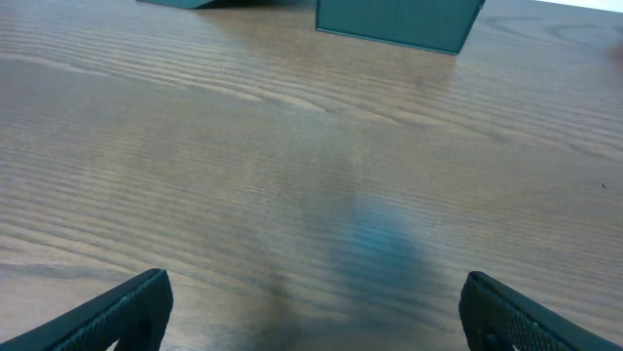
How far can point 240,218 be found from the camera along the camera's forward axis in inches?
9.10

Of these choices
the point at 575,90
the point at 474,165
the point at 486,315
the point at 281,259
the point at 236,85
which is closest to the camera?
the point at 486,315

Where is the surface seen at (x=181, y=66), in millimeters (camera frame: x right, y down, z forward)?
(-140, -115, 333)

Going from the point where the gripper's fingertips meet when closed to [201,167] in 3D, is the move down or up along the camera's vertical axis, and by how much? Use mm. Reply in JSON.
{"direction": "up", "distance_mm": 41}

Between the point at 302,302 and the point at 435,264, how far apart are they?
97mm

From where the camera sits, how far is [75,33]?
35.5 cm

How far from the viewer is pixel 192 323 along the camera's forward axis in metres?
0.187

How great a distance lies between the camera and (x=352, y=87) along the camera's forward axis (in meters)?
0.333

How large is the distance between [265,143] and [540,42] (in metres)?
0.410

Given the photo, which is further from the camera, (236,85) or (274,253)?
(236,85)

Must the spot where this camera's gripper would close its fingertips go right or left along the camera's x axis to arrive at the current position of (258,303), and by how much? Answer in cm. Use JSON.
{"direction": "left", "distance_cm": 3.4}

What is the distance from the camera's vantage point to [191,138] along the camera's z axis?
0.897 feet

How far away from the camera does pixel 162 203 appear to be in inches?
9.21

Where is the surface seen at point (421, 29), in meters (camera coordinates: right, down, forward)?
(0.129, -0.175, 0.376)

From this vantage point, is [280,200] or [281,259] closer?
[281,259]

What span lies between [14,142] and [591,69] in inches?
24.29

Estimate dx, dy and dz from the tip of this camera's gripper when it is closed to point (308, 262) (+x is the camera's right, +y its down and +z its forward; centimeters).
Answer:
(-0.3, 2.5, 12.0)

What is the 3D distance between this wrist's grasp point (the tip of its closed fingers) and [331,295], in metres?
0.117

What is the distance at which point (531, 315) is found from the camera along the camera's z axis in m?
0.067

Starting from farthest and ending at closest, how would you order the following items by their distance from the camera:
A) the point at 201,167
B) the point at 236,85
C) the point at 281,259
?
1. the point at 236,85
2. the point at 201,167
3. the point at 281,259

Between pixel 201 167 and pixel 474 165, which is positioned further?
pixel 474 165

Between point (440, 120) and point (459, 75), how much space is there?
8.9 cm

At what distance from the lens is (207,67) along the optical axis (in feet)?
1.100

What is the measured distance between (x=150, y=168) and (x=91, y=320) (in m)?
0.210

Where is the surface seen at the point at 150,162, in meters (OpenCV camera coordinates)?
(-0.133, -0.011, 0.256)

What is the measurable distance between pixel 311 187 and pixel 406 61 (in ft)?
0.709

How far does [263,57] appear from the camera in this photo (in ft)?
1.162
